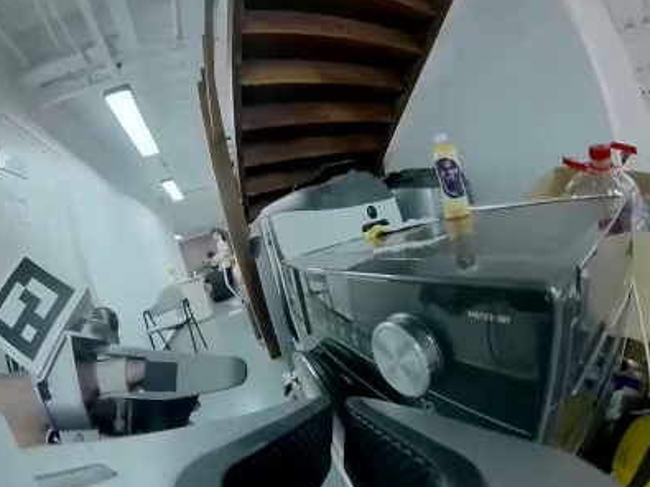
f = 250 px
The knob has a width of 5.7 centimeters.
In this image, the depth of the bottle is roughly 54.7 centimeters.
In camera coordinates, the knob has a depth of 16.7 centimeters.
